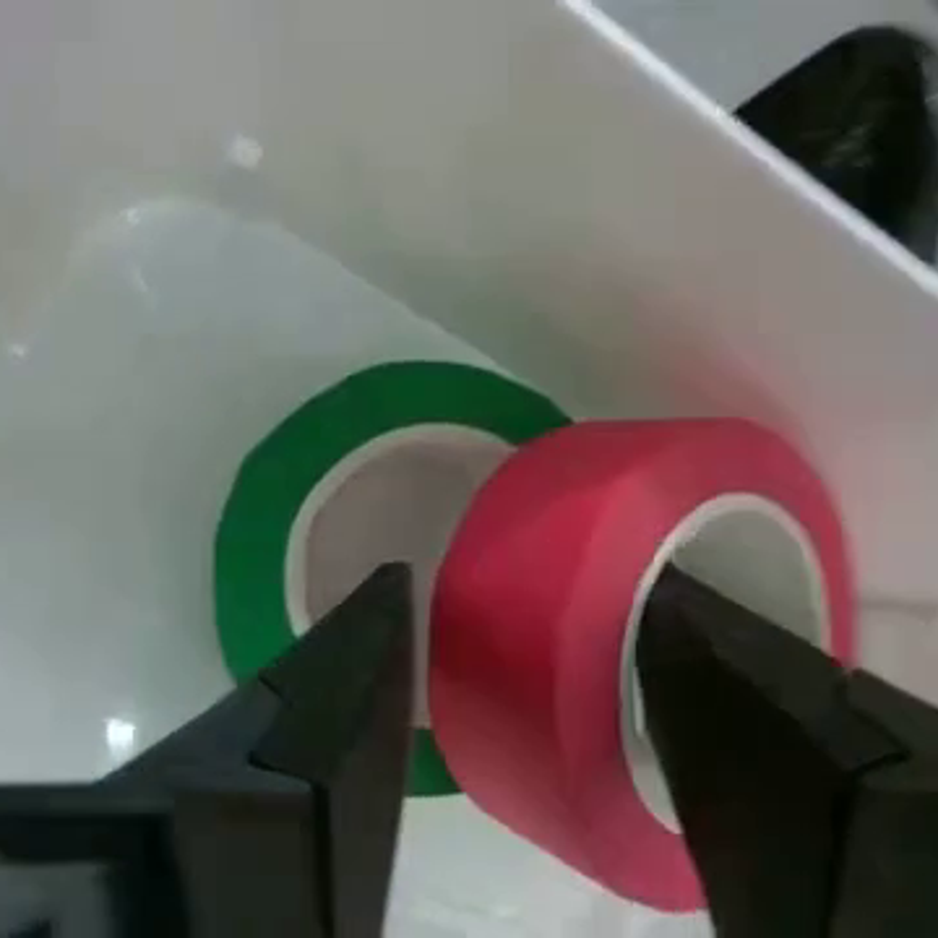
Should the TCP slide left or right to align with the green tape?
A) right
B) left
B
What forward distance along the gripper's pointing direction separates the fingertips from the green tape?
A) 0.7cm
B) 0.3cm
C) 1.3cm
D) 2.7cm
D
